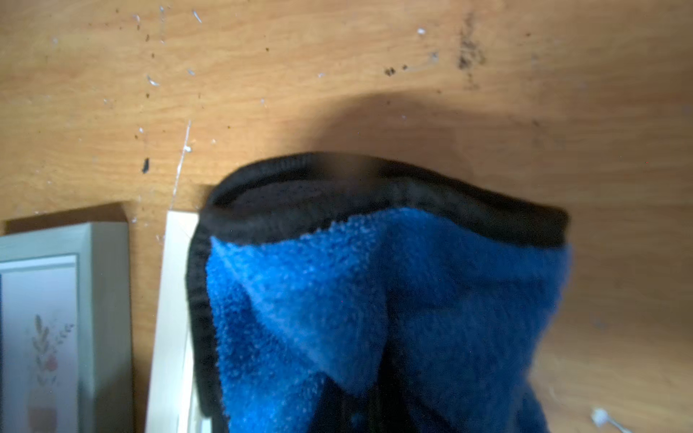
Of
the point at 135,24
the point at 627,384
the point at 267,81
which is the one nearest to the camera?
the point at 627,384

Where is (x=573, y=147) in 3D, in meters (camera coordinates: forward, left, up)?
(0.101, -0.095, 0.027)

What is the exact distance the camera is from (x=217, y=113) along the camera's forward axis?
5.76 inches

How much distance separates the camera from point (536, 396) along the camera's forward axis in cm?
10.1

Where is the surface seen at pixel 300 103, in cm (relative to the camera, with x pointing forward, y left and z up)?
(13.3, 2.5, 5.7)

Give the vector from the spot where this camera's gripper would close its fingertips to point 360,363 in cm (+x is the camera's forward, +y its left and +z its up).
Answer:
(-2.8, -0.4, 1.3)

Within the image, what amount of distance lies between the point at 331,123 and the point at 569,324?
13.5 centimetres

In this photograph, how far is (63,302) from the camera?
164mm

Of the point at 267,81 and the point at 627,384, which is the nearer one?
the point at 627,384

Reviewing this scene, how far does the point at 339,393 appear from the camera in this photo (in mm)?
70

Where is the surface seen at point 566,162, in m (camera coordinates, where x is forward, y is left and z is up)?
(0.101, -0.093, 0.021)

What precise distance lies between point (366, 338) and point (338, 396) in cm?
1.8

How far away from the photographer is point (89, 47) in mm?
178

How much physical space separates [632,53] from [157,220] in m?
0.25

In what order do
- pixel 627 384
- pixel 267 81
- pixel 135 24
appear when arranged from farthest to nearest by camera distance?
pixel 135 24 > pixel 267 81 > pixel 627 384

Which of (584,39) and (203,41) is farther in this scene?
(203,41)

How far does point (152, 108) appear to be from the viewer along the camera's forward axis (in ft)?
0.53

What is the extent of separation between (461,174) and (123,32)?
0.24 meters

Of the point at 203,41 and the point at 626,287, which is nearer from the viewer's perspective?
the point at 626,287

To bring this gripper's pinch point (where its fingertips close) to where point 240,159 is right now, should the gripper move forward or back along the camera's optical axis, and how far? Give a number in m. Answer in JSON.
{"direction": "forward", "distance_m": 0.046}

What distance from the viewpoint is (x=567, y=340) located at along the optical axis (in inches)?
3.90

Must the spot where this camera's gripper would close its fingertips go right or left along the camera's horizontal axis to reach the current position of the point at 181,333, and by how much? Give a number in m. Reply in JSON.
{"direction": "left", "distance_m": 0.091}

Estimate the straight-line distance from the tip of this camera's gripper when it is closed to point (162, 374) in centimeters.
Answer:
11.5

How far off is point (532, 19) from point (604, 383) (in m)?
0.14

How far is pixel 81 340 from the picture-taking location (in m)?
0.15

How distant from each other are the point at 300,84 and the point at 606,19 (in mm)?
137

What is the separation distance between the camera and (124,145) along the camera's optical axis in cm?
16.5
